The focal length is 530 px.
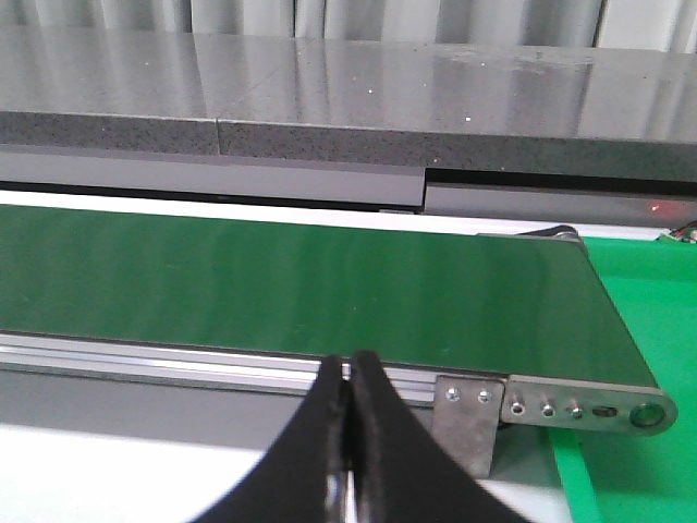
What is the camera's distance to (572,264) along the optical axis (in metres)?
0.366

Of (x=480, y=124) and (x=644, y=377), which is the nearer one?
(x=644, y=377)

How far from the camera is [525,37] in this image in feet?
3.424

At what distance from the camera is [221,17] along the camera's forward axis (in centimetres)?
108.7

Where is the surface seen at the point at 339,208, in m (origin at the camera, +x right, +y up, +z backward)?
(-0.006, 0.046, -0.606)

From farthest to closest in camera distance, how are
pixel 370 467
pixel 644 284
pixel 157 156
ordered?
pixel 157 156 > pixel 644 284 > pixel 370 467

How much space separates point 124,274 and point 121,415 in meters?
0.088

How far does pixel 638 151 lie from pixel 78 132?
57.0cm

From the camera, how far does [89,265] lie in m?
0.353

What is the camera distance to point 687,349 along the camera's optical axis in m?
0.397

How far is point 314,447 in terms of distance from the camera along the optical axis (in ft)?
0.255

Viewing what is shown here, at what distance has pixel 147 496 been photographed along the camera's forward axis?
0.944 feet

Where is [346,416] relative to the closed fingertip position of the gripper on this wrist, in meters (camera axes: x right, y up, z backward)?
(-0.003, 0.004, 0.028)

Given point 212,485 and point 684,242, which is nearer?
point 212,485

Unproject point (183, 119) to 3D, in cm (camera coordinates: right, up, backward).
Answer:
(-16.6, 13.3, -55.5)

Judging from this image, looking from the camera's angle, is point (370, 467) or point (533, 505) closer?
point (370, 467)

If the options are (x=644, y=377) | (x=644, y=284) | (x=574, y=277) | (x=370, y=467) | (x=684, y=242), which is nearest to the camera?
(x=370, y=467)

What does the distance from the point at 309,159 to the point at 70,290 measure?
0.964 feet

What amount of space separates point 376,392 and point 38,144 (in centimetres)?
61.0

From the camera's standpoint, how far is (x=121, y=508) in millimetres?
281

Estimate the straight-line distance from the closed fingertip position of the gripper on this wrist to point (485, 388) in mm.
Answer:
173

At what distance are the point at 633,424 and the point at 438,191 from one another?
0.356 meters

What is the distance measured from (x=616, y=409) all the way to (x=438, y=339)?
91mm

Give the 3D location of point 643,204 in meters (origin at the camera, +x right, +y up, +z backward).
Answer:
(0.315, 0.047, -0.572)

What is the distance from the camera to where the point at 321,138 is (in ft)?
1.809

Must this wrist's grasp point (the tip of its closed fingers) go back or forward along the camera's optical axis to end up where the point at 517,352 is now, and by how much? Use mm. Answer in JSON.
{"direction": "forward", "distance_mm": 168}

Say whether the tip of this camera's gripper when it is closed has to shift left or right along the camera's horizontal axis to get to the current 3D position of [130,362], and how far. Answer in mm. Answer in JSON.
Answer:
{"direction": "left", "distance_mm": 119}
